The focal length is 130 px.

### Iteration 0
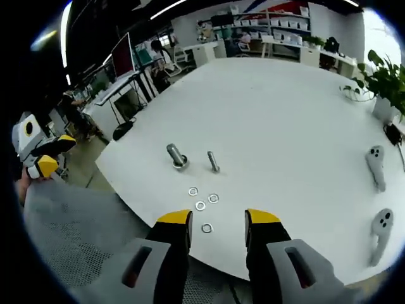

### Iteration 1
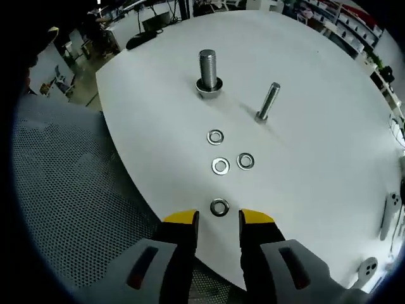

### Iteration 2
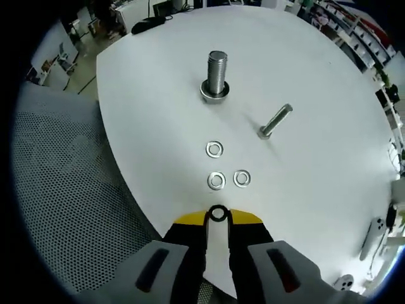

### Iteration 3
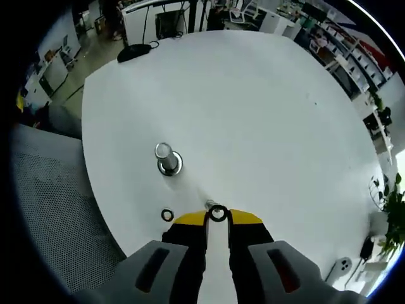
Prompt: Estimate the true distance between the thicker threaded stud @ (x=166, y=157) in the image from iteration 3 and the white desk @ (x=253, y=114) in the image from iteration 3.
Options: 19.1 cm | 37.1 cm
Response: 19.1 cm

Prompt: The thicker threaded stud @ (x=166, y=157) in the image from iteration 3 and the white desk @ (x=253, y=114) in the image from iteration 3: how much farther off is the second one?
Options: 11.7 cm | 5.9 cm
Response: 11.7 cm

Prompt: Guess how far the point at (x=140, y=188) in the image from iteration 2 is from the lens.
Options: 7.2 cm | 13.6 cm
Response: 13.6 cm

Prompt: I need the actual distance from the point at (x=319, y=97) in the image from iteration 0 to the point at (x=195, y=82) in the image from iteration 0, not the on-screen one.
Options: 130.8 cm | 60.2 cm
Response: 60.2 cm

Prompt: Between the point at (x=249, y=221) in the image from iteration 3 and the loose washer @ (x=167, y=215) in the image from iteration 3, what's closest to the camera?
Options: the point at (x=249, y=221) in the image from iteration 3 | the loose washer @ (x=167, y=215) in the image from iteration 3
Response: the point at (x=249, y=221) in the image from iteration 3

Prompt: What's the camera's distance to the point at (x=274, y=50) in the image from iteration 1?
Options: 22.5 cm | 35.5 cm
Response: 22.5 cm

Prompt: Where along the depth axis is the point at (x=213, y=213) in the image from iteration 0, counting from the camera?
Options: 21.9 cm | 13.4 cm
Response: 21.9 cm

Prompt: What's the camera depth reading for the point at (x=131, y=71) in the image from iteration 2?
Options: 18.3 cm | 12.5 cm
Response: 18.3 cm

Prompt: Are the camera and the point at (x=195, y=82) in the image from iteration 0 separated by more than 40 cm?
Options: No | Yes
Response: Yes

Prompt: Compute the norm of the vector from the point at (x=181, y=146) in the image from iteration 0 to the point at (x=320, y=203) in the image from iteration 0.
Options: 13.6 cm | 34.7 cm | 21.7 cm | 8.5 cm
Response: 34.7 cm

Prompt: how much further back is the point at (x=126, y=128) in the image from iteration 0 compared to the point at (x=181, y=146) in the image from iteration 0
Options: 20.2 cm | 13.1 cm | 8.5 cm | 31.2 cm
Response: 13.1 cm

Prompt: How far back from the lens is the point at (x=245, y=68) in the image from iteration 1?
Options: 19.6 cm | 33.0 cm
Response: 19.6 cm

